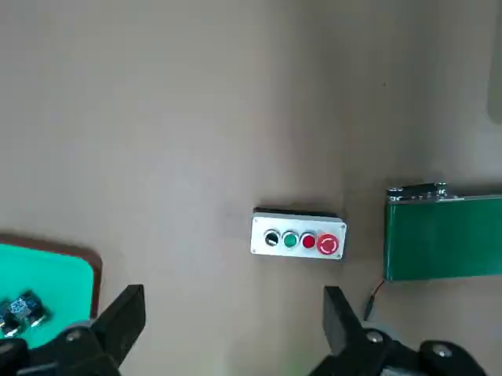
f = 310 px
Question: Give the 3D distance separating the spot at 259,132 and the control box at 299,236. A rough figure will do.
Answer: 8in

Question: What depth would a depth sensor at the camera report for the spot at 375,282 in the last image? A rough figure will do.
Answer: 25in

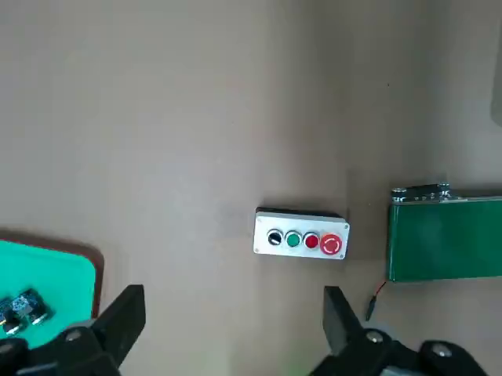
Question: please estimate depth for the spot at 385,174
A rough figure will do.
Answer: 24in

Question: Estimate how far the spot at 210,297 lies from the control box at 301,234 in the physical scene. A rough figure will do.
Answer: 10in

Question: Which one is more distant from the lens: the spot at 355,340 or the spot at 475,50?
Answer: The spot at 475,50

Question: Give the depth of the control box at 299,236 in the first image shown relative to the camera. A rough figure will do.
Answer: 22in

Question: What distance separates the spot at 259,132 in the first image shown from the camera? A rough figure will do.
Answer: 23in

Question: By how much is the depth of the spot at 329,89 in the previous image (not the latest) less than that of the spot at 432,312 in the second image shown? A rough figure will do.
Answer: 4in

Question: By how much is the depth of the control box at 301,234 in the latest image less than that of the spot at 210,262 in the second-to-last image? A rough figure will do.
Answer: 3in

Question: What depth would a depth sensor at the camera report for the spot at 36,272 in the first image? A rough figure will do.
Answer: 24in

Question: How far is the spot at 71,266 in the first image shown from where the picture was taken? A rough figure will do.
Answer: 24in

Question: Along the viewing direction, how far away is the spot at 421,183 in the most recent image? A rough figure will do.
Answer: 24in

